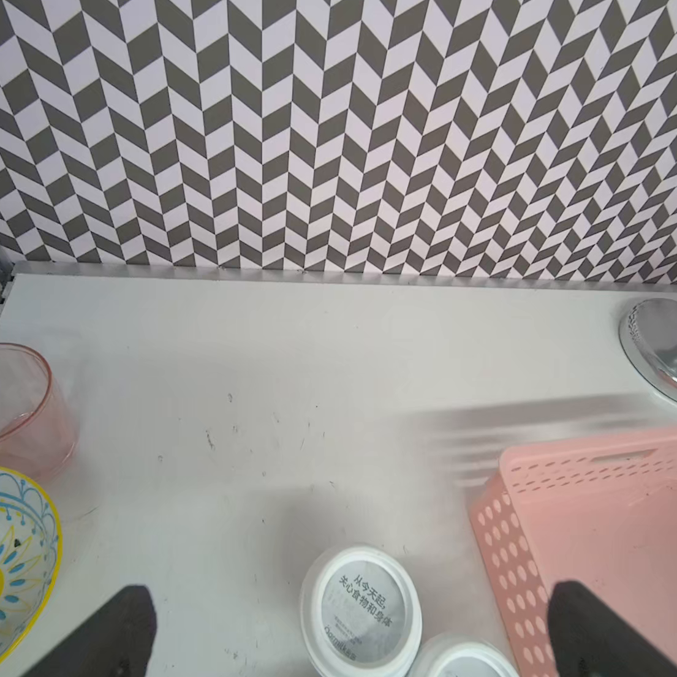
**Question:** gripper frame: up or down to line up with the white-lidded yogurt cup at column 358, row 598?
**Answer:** In the tool frame, pointing straight at the white-lidded yogurt cup at column 358, row 598 requires the gripper to move down.

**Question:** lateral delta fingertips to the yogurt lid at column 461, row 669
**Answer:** For the yogurt lid at column 461, row 669: 3in to the right.

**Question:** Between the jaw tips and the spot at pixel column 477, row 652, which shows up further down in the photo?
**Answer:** The spot at pixel column 477, row 652 is further down in the photo.

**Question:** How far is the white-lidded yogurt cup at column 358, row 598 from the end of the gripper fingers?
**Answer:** It measures 7in.

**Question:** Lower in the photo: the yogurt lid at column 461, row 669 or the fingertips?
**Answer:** In the photo, the yogurt lid at column 461, row 669 appears lower than the fingertips.

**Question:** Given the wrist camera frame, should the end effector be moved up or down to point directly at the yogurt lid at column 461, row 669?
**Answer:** Camera frame says down.

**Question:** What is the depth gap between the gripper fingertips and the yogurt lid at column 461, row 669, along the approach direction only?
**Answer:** It's 3in.

